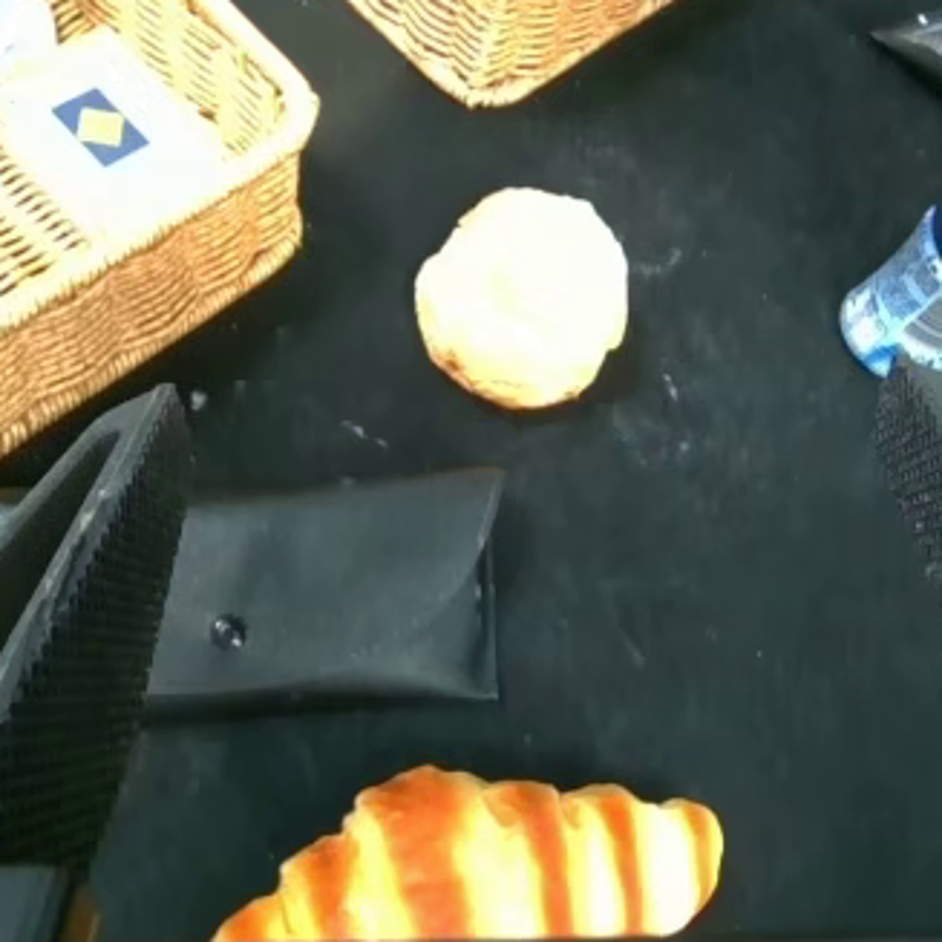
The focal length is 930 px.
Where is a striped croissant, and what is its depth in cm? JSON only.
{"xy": [459, 859], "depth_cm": 23.5}
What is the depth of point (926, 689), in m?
0.327
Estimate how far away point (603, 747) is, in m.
0.298
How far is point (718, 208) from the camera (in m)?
0.409
